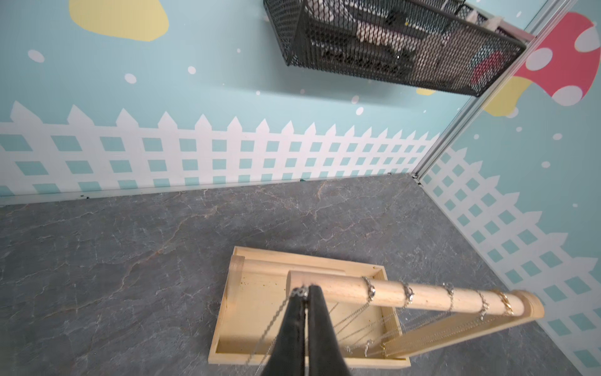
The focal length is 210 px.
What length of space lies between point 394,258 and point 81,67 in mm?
658

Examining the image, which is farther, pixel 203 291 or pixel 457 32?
pixel 203 291

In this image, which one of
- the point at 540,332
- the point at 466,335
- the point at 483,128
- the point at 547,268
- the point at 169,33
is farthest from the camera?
the point at 483,128

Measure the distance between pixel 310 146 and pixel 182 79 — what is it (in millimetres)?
312

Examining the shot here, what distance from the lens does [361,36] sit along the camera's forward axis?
0.775ft

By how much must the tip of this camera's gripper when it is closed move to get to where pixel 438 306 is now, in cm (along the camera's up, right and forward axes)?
(-4.4, 10.9, 7.5)

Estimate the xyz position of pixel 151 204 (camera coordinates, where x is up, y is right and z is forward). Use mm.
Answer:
(-41, -303, 417)

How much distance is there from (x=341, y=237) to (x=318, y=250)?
7.4cm

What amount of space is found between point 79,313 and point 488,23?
66.6 centimetres

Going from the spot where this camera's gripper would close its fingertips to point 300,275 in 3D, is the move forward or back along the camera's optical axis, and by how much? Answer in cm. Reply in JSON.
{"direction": "forward", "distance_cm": 6.1}

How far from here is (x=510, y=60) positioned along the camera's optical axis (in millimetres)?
325

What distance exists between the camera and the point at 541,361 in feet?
1.424

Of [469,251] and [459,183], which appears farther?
[459,183]

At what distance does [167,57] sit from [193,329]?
38.8cm

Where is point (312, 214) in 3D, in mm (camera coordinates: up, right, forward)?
(-74, 24, 522)

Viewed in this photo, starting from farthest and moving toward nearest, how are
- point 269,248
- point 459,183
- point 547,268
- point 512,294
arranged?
1. point 459,183
2. point 547,268
3. point 269,248
4. point 512,294

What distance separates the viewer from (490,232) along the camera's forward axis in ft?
2.089

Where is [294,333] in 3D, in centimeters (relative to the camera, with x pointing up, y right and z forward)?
(-4.5, -0.3, 6.7)

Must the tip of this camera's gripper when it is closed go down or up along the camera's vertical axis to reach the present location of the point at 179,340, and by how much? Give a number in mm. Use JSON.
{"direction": "down", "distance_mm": 160}

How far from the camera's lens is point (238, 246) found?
414mm

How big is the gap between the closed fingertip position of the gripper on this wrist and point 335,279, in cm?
6.9

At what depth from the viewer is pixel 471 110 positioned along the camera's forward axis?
65.0 centimetres

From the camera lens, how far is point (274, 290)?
0.375 m

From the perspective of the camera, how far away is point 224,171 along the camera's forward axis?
51.0 cm

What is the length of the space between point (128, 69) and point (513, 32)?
0.805 meters

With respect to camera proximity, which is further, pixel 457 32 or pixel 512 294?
pixel 457 32

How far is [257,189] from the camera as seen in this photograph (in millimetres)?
522
